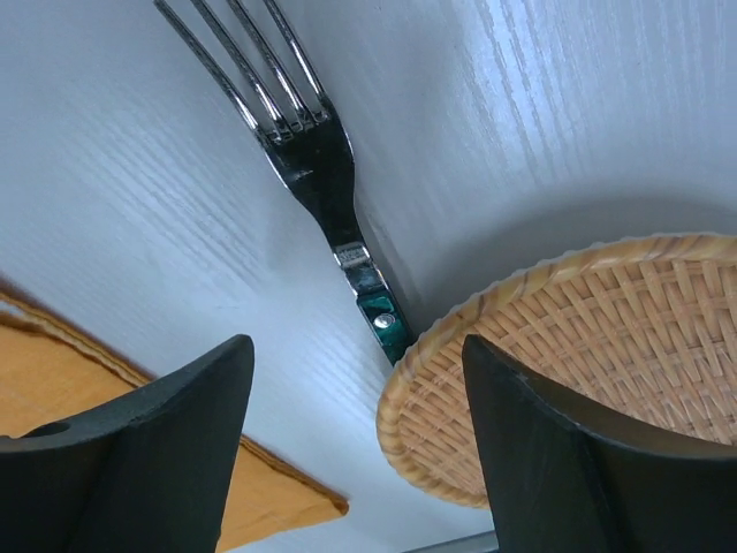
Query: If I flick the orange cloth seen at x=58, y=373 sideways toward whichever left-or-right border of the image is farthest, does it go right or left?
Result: Right.
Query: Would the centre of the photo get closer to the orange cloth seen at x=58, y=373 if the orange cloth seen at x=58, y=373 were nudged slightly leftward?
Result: No.
